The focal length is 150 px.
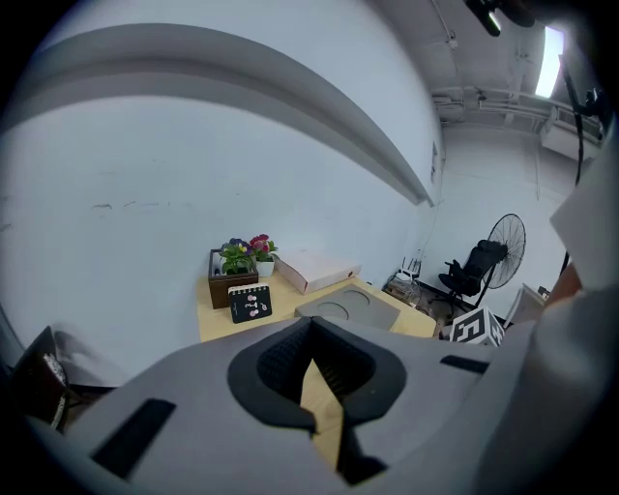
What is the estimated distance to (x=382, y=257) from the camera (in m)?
1.379

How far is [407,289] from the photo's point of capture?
1522mm

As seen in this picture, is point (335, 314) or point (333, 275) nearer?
point (335, 314)

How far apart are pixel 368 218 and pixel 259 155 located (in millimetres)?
827

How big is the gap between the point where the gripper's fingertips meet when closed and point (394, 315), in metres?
0.340

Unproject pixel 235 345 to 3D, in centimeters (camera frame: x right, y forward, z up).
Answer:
(-4.1, 6.6, -5.4)

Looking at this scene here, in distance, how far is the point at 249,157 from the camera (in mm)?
436

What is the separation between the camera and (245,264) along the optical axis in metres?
0.382

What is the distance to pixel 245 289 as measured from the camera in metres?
0.326

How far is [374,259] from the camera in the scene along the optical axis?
4.179ft

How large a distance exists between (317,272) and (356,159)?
69.7 centimetres

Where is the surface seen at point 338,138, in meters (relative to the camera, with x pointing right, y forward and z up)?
(0.146, 0.634, 0.551)

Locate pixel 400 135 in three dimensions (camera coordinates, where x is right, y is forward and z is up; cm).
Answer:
(58.4, 71.4, 71.8)

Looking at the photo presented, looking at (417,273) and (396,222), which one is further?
(417,273)

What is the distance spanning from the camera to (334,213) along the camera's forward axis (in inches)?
30.32

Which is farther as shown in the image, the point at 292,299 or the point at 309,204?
the point at 309,204

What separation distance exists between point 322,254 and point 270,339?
612mm

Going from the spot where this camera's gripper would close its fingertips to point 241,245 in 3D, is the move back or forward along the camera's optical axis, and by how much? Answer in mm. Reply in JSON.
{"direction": "forward", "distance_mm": 265}

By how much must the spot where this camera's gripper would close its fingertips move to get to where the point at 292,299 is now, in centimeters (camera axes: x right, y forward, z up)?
(-6.2, 32.3, -10.8)

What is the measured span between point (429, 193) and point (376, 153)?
1.288 metres

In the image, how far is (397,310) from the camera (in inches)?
14.10

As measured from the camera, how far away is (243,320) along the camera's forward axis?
309 millimetres

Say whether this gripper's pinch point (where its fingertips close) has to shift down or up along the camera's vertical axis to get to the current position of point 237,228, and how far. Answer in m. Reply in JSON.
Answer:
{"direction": "up", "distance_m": 0.119}

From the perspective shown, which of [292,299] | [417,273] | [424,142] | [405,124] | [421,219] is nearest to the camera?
[292,299]

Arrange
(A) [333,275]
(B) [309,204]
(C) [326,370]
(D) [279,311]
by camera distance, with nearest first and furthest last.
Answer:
(C) [326,370]
(D) [279,311]
(A) [333,275]
(B) [309,204]

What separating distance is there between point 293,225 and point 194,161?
439 mm

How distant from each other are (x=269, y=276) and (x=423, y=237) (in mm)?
2631
